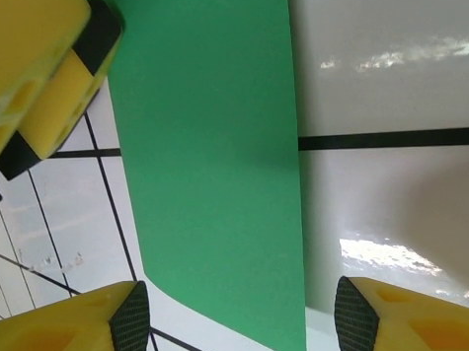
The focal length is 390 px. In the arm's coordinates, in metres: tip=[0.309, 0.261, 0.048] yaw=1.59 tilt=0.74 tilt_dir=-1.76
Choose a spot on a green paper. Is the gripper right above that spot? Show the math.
Green paper: pixel (201, 76)
Going straight down, the gripper lands at: (319, 238)
Error right in the picture ≈ -0.044 m
Error up in the picture ≈ 0.046 m
Picture right, in the arm's axes = (cos(yaw), sin(yaw)) = (cos(1.59), sin(1.59)) = (-0.019, 1.000)
Picture up, in the arm's axes = (-sin(yaw), cos(yaw)) = (-1.000, -0.019)
Move = error right × picture right + error up × picture up = -0.044 × (-0.019, 1.000) + 0.046 × (-1.000, -0.019) = (-0.045, -0.045) m
Target = tip + move = (0.309, 0.261) + (-0.045, -0.045) = (0.264, 0.216) m
Distance to move = √((-0.045)² + (-0.045)²) = 0.064 m
Lined up (within 0.02 m)? 0.064 ≥ 0.02, so no
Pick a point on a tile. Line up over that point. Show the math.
Tile: pixel (72, 194)
Going straight down, the gripper lands at: (319, 238)
Error right in the picture ≈ -0.159 m
Error up in the picture ≈ -0.029 m, ignoring height (the point only appears above the landing spot because of the viewpoint)
Picture right, in the arm's axes = (cos(yaw), sin(yaw)) = (cos(1.59), sin(1.59)) = (-0.019, 1.000)
Picture up, in the arm's axes = (-sin(yaw), cos(yaw)) = (-1.000, -0.019)
Move = error right × picture right + error up × picture up = -0.159 × (-0.019, 1.000) + (-0.029) × (-1.000, -0.019) = (0.032, -0.158) m
Target = tip + move = (0.309, 0.261) + (0.032, -0.158) = (0.341, 0.103) m
Distance to move = √(0.032² + (-0.158)²) = 0.161 m
Lined up before the move (within 0.02 m)? 0.161 ≥ 0.02, so no
